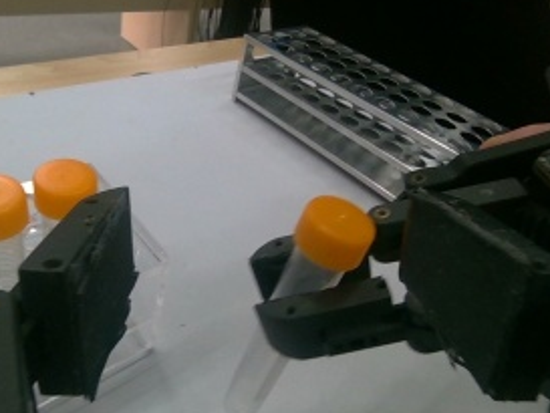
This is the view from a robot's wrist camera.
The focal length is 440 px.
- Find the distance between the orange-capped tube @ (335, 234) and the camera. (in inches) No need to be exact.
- Approximately 5 in
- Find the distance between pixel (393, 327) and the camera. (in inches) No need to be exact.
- Approximately 5 in
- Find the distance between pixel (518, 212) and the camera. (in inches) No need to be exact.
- Approximately 6 in
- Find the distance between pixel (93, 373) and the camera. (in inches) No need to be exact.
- Approximately 3 in
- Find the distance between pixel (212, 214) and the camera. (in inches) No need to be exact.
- Approximately 13 in
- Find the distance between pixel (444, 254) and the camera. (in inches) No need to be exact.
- Approximately 4 in
